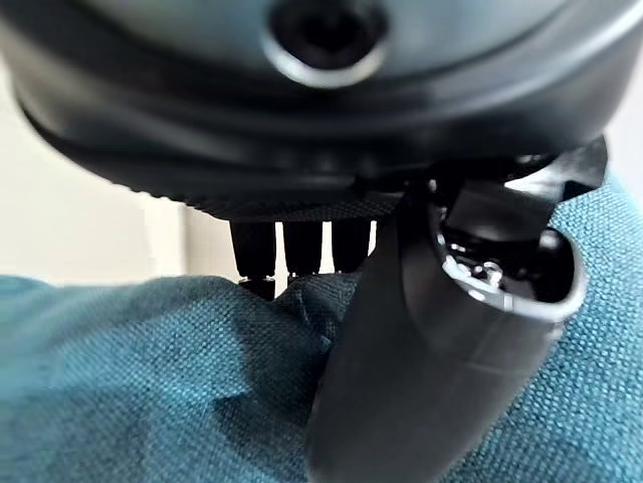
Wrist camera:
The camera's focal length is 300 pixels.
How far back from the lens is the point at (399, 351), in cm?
about 7.1 cm
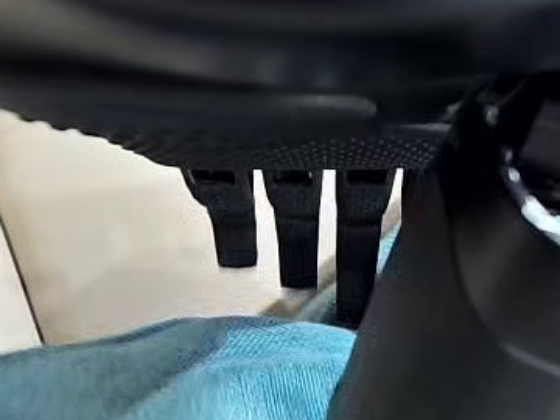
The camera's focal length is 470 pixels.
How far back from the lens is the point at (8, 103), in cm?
about 6.7 cm
